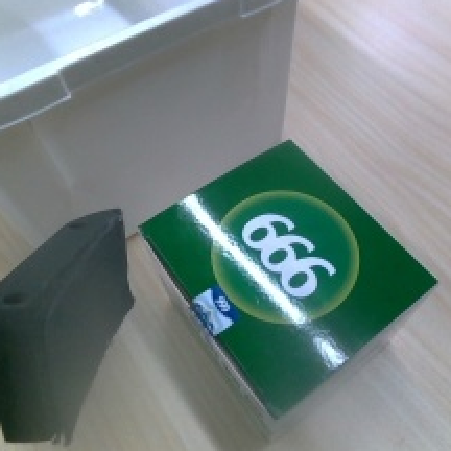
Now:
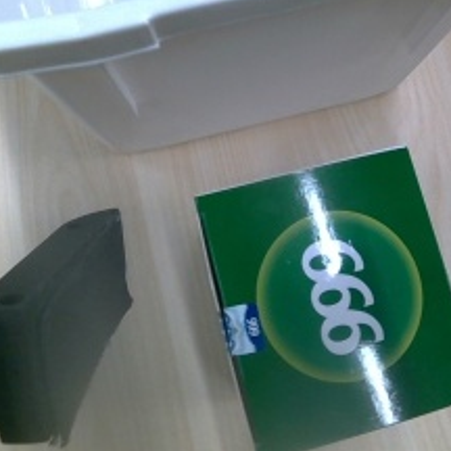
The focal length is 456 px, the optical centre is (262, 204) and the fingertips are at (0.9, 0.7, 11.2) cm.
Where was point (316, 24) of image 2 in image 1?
[183, 71]
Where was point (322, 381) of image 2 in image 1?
[298, 324]
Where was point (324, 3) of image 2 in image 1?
[180, 45]
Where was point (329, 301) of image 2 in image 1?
[278, 259]
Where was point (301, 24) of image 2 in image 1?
[172, 72]
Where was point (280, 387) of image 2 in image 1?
[265, 344]
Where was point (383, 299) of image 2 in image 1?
[321, 243]
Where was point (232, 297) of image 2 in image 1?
[196, 288]
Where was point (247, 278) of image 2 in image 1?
[203, 267]
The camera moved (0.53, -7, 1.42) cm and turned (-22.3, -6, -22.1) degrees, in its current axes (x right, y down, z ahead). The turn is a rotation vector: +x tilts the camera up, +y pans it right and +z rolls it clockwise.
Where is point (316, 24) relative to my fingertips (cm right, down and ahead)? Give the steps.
Same point in image 1: (183, 71)
Lens distortion: small
Corrected for the turn = (183, 71) rotated by (22.3, 6, 22.1) degrees = (326, -170)
Parallax in y = -170 - 24 = -194 px
Pixels from centre = -170 - 204 = -374 px
Depth = (focal length * move down - pixels from centre * move ahead) / parallax = (456 * (-7) - (-374) * 1.42) / (-194) = (-3192 - (-531.08)) / (-194) = -2660.92 / (-194) = 13.7 cm
Right of the camera = (x - centre x) * depth / focal length = (316 - 262) * 13.7 / 456 = 1.6 cm
Down from the camera = (y - centre y) * depth / focal length = (24 - 204) * 13.7 / 456 = -5.4 cm
From the fingertips = (right, down, depth) - fingertips = (1.6, -5.4, 13.7) - (0.9, 0.7, 11.2) = (0.7, -6.1, 2.5) cm
Would closing now pinch that exact spot? no
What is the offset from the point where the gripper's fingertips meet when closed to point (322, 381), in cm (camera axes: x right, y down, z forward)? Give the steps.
Same point in image 1: (298, 324)
Lens distortion: small
Corrected for the turn = (298, 324) rotated by (22.3, 6, 22.1) degrees = (331, 162)
Parallax in y = 162 - 381 = -219 px
Pixels from centre = 162 - 204 = -42 px
Depth = (focal length * move down - pixels from centre * move ahead) / parallax = (456 * (-7) - (-42) * 1.42) / (-219) = (-3192 - (-59.64)) / (-219) = -3132.36 / (-219) = 14.3 cm
Right of the camera = (x - centre x) * depth / focal length = (322 - 262) * 14.3 / 456 = 1.9 cm
Down from the camera = (y - centre y) * depth / focal length = (381 - 204) * 14.3 / 456 = 5.6 cm
From the fingertips = (right, down, depth) - fingertips = (1.9, 5.6, 14.3) - (0.9, 0.7, 11.2) = (1.0, 4.9, 3.1) cm
Would closing now pinch that exact spot? no
